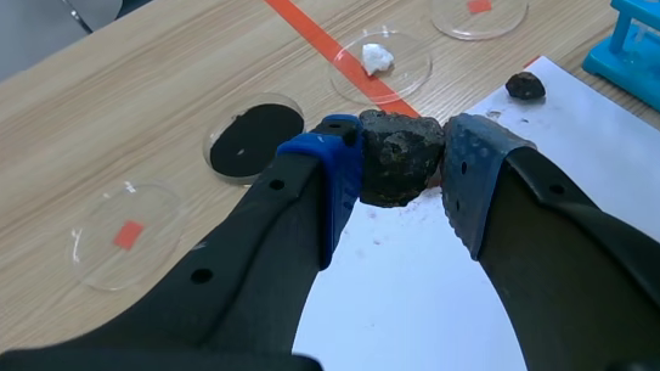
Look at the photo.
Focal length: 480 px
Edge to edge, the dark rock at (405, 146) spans 23 millimetres.
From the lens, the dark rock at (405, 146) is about 142 millimetres away.
